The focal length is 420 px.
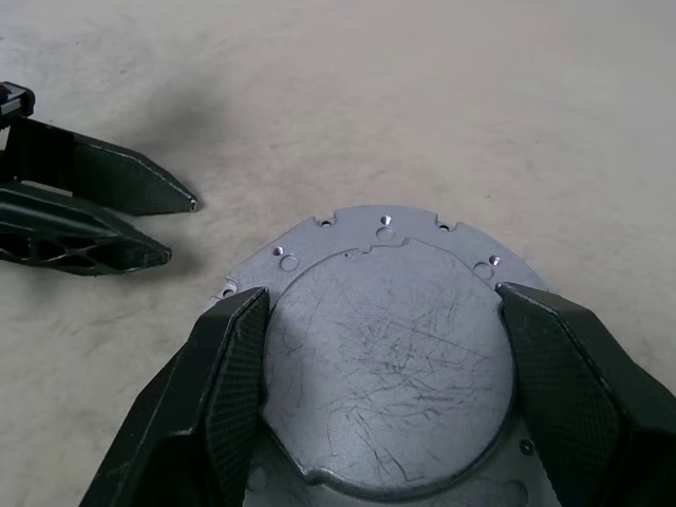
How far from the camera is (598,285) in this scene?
143 millimetres

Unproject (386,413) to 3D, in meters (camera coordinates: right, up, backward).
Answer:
(0.011, -0.032, -0.084)

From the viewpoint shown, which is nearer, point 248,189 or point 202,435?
point 202,435

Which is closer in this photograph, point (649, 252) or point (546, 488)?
point (546, 488)

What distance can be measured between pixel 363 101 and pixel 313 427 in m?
0.180

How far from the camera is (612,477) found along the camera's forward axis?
6.0cm

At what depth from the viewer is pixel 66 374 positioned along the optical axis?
141 mm

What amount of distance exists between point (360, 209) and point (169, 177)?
0.319 feet

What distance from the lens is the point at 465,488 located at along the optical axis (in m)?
0.079

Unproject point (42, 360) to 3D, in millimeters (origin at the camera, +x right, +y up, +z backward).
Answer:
(-101, -37, -145)

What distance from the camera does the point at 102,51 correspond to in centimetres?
26.9

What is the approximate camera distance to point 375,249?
10.8cm

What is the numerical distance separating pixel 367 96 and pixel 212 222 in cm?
10.9

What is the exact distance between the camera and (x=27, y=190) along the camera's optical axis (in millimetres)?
122

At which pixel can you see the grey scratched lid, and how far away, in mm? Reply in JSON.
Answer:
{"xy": [386, 350], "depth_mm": 92}

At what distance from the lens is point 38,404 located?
0.135 meters

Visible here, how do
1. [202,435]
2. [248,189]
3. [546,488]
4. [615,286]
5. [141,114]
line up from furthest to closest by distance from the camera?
[141,114], [248,189], [615,286], [546,488], [202,435]

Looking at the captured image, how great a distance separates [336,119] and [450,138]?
58 millimetres
